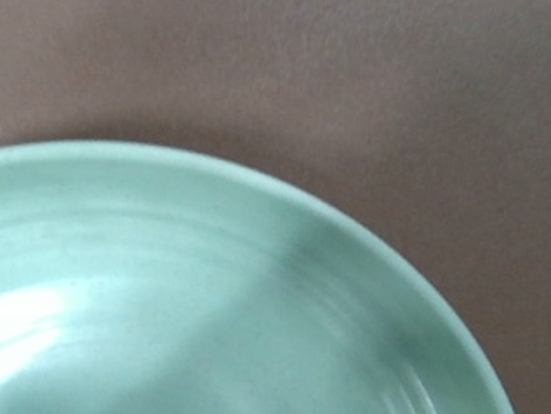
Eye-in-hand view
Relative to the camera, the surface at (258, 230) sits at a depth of 15cm.
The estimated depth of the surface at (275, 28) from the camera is 16cm.
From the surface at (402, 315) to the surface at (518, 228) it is 4cm.
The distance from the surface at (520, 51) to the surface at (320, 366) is 9cm.
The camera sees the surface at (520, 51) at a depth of 17cm.
